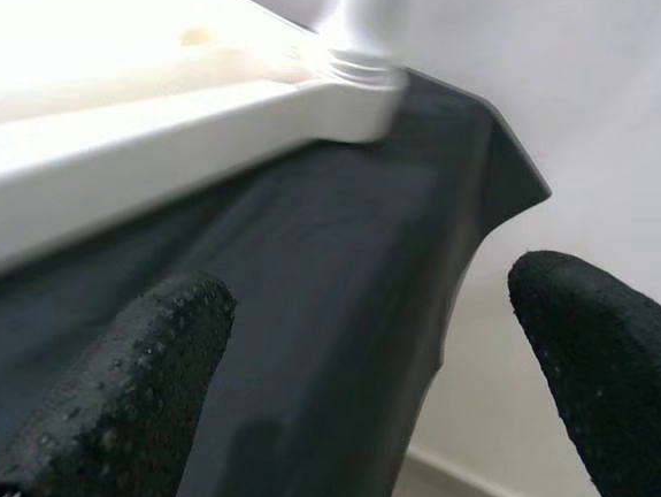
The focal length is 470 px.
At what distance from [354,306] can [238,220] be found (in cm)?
7.5

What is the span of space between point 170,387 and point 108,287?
0.13 metres

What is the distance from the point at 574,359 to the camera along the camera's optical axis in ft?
0.26

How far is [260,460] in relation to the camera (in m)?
0.15

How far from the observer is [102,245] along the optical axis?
0.657 feet

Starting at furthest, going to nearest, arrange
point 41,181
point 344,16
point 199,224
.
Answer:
point 344,16 → point 199,224 → point 41,181

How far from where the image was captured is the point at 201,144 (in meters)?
0.23

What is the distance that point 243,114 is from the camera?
0.24 meters

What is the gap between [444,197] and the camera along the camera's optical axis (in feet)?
1.02

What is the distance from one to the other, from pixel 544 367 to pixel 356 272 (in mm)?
146

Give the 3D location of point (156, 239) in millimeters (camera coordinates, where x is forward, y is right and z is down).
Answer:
(214, -79, -4)

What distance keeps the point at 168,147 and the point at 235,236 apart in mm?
51

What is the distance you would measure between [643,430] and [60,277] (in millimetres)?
192

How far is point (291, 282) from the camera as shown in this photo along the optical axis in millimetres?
214

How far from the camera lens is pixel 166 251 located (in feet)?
0.69

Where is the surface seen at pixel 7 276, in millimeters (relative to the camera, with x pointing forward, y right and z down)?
(178, -122, 11)

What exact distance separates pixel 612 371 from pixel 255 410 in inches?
4.80

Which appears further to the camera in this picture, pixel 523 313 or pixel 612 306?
pixel 523 313

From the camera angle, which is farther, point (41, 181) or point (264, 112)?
point (264, 112)

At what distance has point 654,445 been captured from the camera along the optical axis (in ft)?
0.20

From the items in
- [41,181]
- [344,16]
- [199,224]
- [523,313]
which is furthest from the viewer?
[344,16]

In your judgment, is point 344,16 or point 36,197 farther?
point 344,16

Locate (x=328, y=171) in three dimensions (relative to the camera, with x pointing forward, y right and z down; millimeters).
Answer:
(294, -2, -48)
